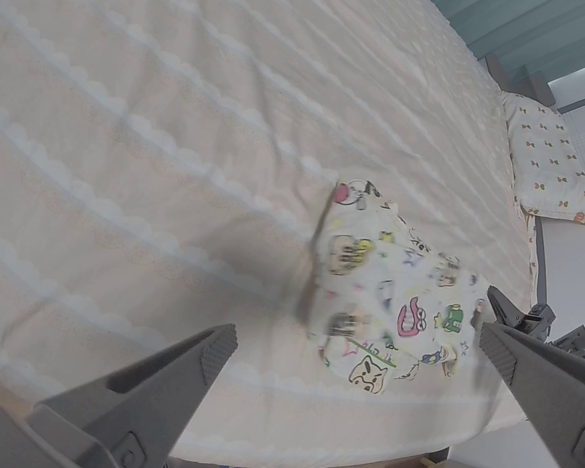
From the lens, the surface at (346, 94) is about 0.347 meters away.
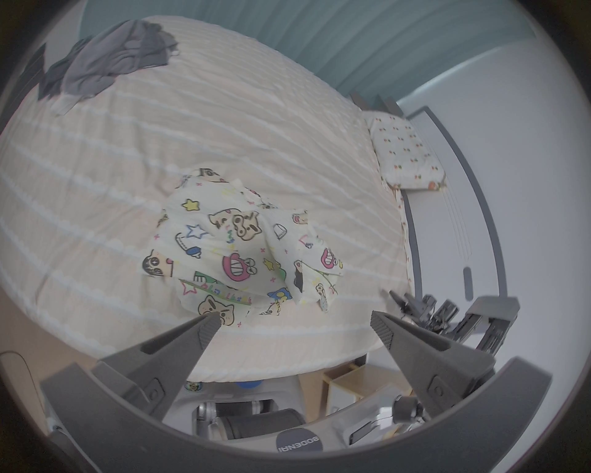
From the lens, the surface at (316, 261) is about 0.301 meters away.
